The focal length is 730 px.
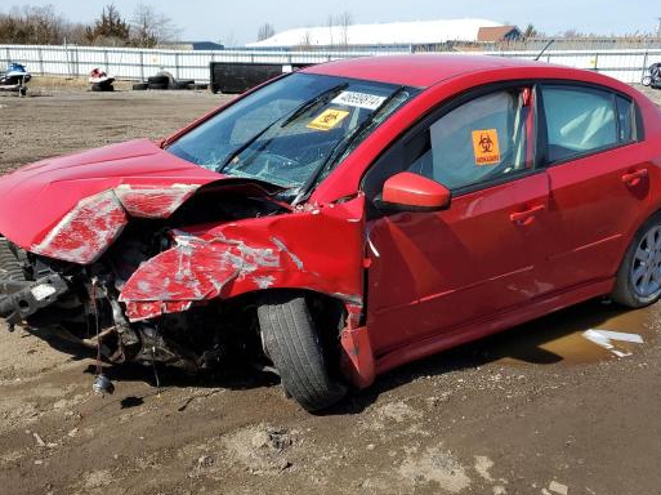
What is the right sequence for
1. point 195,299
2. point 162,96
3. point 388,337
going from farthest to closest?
point 162,96
point 388,337
point 195,299

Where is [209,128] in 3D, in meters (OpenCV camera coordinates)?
(-0.74, -0.73, 4.43)

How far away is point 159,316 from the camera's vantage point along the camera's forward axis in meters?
3.17

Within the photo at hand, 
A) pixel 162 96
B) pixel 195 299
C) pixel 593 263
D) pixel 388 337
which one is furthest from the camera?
pixel 162 96

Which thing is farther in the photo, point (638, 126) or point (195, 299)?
point (638, 126)

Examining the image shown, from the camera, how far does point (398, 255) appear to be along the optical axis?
11.4 ft

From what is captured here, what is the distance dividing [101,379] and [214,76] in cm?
2891

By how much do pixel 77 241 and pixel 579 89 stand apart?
3079 mm

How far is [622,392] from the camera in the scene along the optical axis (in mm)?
3850

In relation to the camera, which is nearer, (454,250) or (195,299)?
(195,299)

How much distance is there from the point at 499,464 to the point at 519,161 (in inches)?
65.6

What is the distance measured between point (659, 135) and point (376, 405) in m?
2.72

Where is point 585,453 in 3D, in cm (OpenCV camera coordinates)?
(114, 92, 325)

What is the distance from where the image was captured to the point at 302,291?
10.8 ft

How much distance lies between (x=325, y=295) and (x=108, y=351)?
1049 mm

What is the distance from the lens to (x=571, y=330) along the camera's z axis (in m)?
4.65

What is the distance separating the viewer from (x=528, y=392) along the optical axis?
382 cm

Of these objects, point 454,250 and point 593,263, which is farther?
point 593,263

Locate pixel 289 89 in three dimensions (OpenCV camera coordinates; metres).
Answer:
(-0.25, -0.96, 4.43)

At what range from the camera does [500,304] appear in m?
4.02

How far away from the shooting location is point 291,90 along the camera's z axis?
4379 millimetres

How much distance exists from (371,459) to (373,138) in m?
1.49

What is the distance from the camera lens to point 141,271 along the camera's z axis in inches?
120
